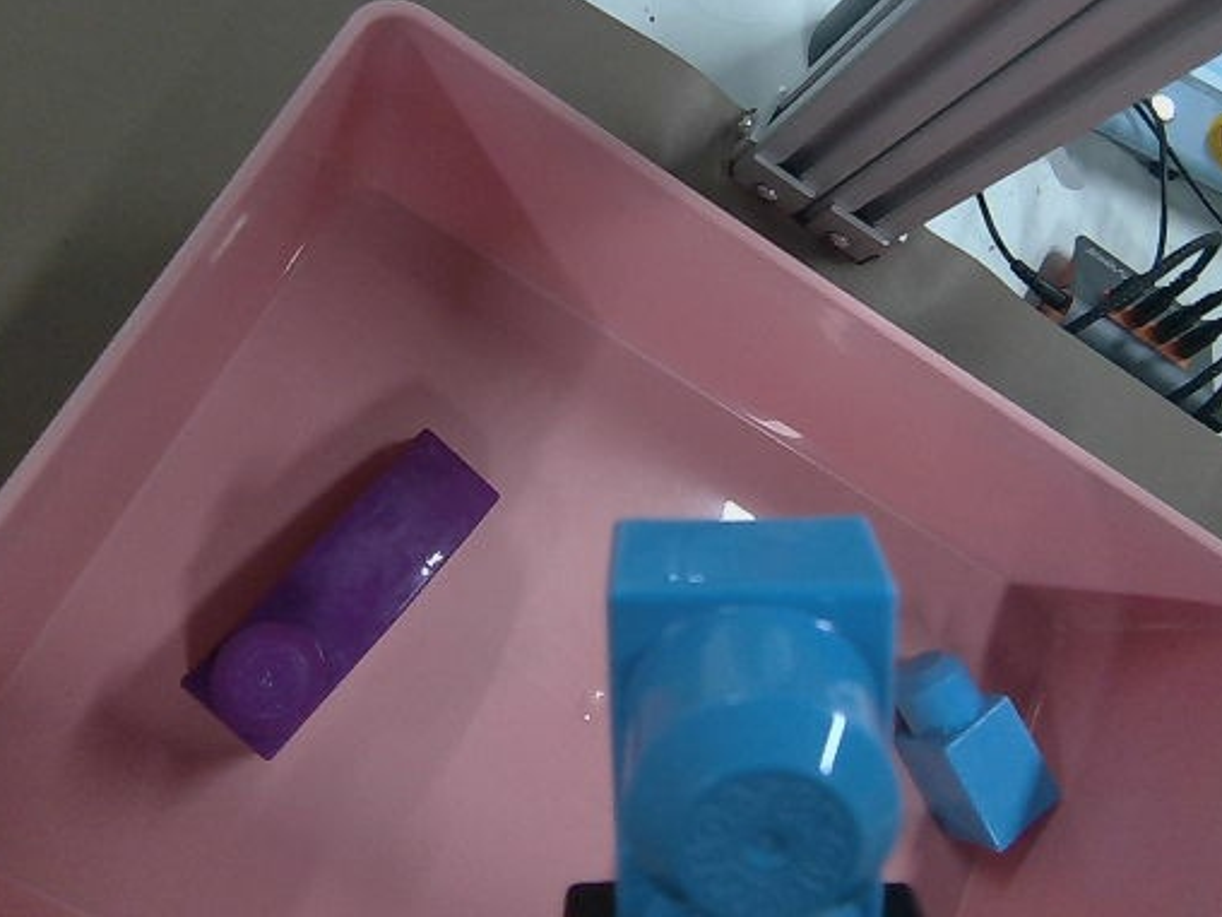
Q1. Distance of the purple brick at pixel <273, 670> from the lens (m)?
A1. about 0.278 meters

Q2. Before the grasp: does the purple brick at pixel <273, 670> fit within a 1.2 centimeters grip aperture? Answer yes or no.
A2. no

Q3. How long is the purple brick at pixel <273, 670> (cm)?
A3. about 9.7 centimeters

